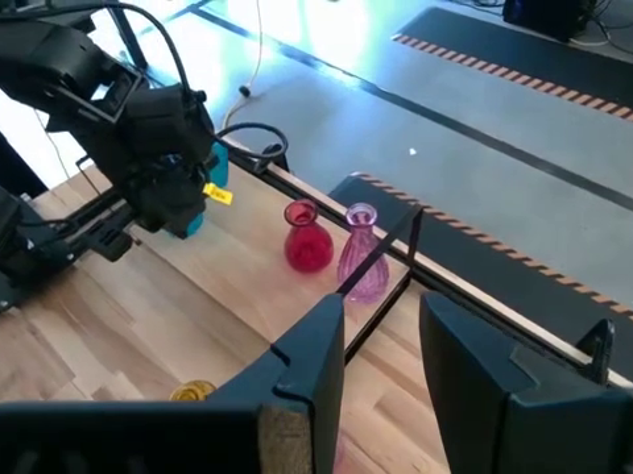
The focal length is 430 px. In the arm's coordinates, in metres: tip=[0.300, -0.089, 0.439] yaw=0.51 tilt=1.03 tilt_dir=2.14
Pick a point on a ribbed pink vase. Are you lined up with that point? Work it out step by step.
Ribbed pink vase: at (361, 216)
Spot straight below the gripper: below the picture
Offset right in the picture ≈ -0.016 m
Offset up in the picture ≈ 0.256 m
Picture right, in the arm's axes = (cos(yaw), sin(yaw)) = (cos(0.51), sin(0.51)) = (0.873, 0.488)
Picture up, in the arm's axes = (-sin(yaw), cos(yaw)) = (-0.488, 0.873)
Move = offset right × picture right + offset up × picture up = -0.016 × (0.873, 0.488) + 0.256 × (-0.488, 0.873) = (-0.139, 0.216) m
New position = tip + move = (0.300, -0.089) + (-0.139, 0.216) = (0.161, 0.127) m
Distance to move = √((-0.139)² + 0.216²) = 0.257 m
Lined up (within 0.02 m)? 0.257 ≥ 0.02, so no
